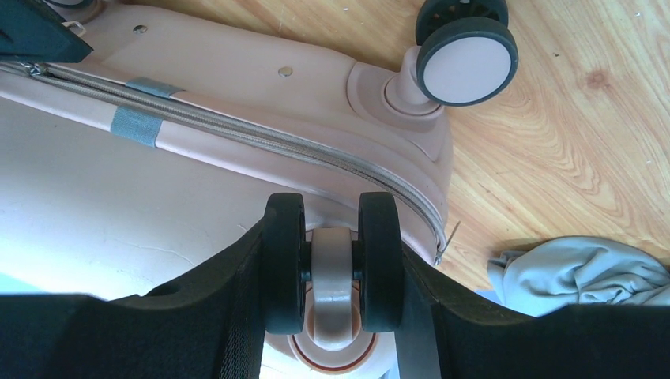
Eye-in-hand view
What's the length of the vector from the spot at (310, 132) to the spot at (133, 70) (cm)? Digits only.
14
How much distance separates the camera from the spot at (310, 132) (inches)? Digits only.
7
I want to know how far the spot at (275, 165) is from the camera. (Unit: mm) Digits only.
181
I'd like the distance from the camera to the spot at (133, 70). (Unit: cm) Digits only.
23
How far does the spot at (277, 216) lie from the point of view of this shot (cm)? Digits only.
11
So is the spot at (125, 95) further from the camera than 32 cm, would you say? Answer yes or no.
No.
